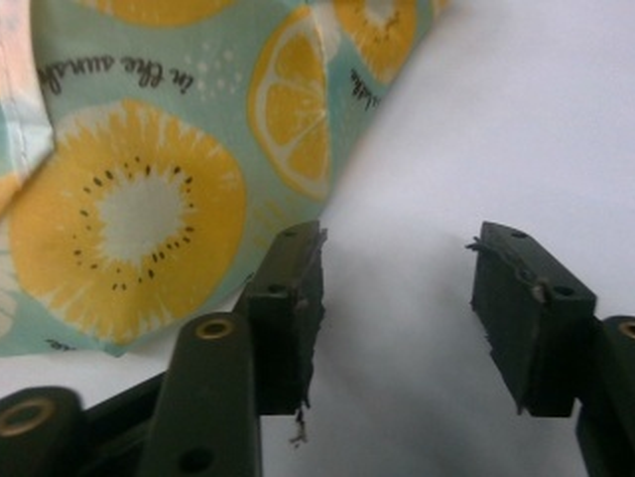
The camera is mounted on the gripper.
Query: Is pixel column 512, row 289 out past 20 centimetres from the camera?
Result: No
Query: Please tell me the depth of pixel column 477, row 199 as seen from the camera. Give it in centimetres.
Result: About 12.8 centimetres
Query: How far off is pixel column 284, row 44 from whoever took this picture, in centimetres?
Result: About 10.1 centimetres
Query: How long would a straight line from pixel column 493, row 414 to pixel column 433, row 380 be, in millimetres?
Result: About 15 millimetres
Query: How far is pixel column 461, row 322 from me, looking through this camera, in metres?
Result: About 0.108 metres
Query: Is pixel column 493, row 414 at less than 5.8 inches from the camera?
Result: Yes
